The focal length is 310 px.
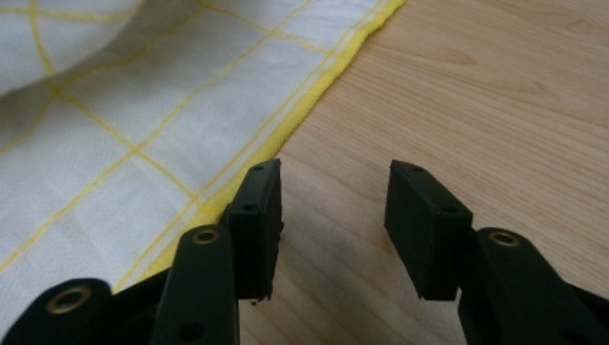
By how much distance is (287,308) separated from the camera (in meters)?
0.101

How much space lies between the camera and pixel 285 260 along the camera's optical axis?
0.355ft

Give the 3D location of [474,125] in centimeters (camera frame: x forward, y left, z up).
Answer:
(13.6, -7.5, 2.0)

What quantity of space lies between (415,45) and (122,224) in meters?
0.159

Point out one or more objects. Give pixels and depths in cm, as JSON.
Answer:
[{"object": "yellow hem", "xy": [302, 114], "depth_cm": 13.9}]

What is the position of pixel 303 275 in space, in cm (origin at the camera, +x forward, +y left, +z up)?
(10.6, 0.0, -3.5)

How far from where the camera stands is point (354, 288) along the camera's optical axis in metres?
0.103

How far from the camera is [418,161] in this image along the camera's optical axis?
0.128 metres

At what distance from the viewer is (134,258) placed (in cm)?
10.9

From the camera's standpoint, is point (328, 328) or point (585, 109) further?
point (585, 109)

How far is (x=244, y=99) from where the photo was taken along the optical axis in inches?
5.55

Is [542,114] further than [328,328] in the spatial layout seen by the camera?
Yes

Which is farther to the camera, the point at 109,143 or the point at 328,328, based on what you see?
the point at 109,143

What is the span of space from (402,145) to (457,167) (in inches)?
0.91

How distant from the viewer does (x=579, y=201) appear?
4.63 inches

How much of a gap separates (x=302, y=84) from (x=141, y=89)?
7.5 cm

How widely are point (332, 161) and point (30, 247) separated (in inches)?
4.53

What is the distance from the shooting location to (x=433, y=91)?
0.481ft
